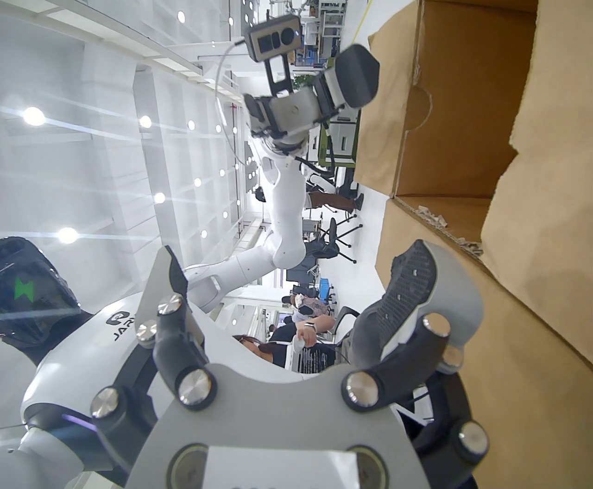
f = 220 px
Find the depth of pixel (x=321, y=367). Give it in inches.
40.2
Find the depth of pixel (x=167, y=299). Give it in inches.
3.3
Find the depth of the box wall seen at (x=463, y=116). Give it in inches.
10.3
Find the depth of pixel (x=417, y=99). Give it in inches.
10.3
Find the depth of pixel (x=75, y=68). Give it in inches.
120.3
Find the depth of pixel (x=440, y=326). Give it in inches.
2.6
